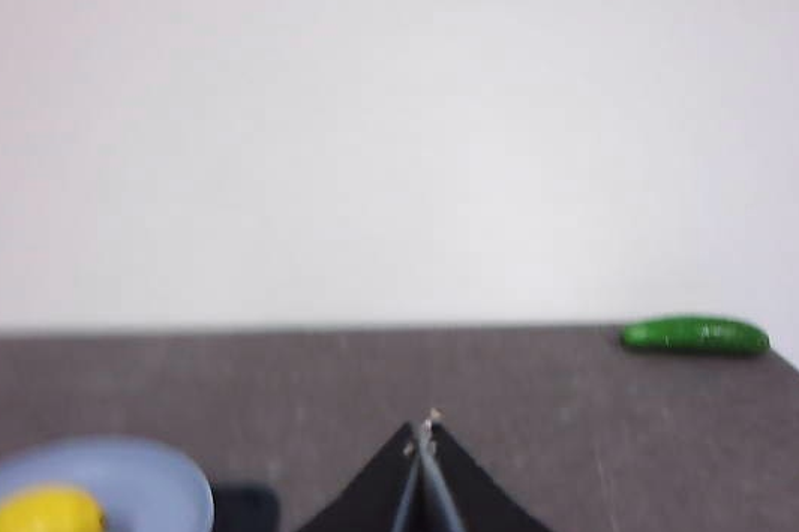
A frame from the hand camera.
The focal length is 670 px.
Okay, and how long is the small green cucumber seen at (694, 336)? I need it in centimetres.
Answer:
16
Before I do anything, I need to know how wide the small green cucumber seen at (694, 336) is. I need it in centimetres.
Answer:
5
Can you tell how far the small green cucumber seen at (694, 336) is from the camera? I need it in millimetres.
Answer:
784
